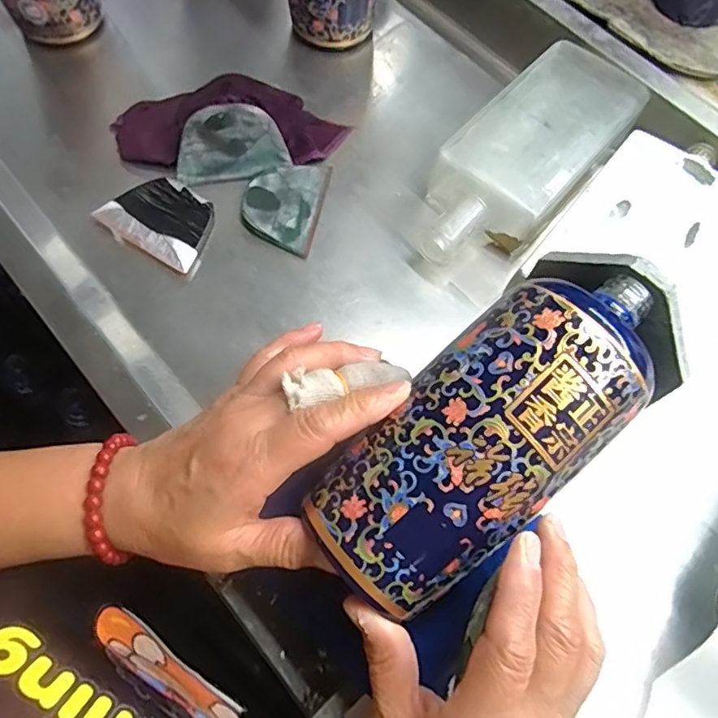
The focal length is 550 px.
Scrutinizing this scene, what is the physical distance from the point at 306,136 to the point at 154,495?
307 millimetres

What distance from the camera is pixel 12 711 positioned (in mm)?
191

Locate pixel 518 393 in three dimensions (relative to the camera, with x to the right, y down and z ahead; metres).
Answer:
(0.066, 0.014, 0.228)

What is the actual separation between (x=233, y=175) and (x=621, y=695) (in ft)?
1.414

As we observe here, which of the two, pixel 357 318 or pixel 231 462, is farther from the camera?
pixel 357 318

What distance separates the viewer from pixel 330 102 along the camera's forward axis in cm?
47.5

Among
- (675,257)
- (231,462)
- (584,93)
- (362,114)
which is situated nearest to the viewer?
(231,462)

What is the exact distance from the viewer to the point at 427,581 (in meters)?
0.233

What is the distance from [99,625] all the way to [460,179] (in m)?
0.353

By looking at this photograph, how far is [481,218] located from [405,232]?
0.198 feet

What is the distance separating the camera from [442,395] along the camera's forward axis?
24.1 cm

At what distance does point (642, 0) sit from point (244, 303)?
45.8 cm

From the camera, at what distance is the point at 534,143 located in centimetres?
40.3

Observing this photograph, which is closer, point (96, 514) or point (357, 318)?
point (96, 514)

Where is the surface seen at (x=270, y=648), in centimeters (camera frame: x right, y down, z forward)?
(-4.7, 15.4, 29.4)

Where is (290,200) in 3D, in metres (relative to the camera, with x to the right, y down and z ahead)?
(-0.052, -0.120, 0.418)

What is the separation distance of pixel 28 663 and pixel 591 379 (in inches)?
9.68

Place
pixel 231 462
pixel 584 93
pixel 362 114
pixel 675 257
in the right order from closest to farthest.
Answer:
pixel 231 462 → pixel 675 257 → pixel 584 93 → pixel 362 114

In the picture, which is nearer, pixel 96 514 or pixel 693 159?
pixel 96 514

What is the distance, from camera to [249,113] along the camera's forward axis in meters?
0.425

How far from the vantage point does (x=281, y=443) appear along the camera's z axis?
241 mm

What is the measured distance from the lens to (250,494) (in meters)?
0.242

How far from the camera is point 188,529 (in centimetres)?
24.5
